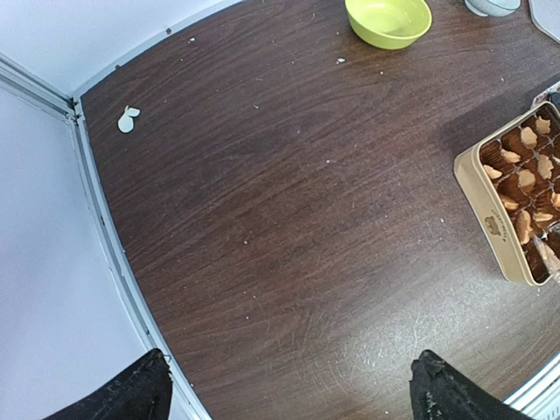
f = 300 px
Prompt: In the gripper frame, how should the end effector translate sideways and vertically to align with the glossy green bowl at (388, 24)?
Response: right: 13.5 centimetres and up: 19.7 centimetres

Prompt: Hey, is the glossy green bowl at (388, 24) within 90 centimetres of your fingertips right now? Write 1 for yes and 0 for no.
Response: 1

